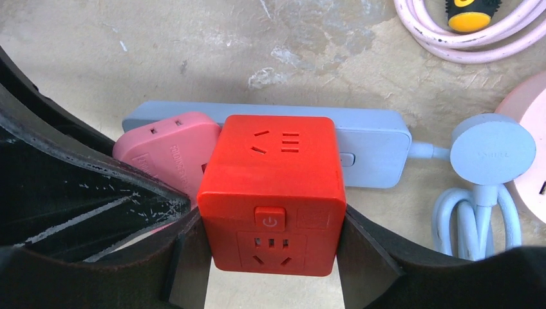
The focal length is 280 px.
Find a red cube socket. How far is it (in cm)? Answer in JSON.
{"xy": [272, 202], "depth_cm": 10.7}
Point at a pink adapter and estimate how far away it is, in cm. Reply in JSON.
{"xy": [522, 106], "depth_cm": 15.3}
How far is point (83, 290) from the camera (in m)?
0.048
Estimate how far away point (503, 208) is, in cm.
15.7
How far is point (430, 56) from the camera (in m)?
0.183
